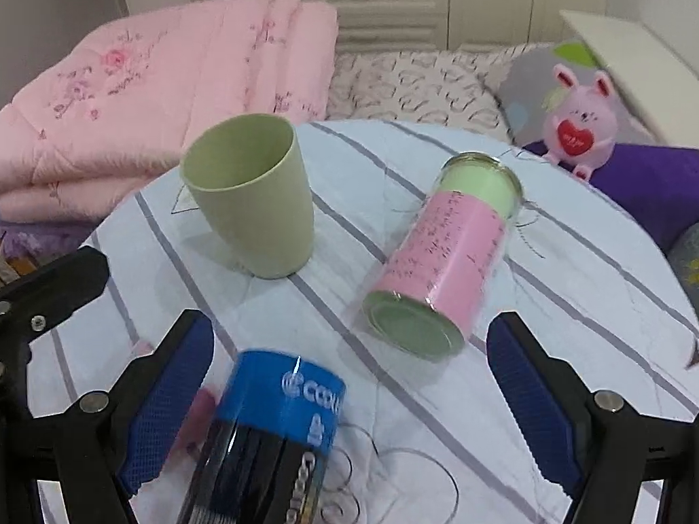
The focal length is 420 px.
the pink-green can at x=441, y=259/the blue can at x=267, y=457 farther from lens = pink-green can
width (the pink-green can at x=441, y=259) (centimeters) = 5
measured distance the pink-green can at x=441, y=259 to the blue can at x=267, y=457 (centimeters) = 14
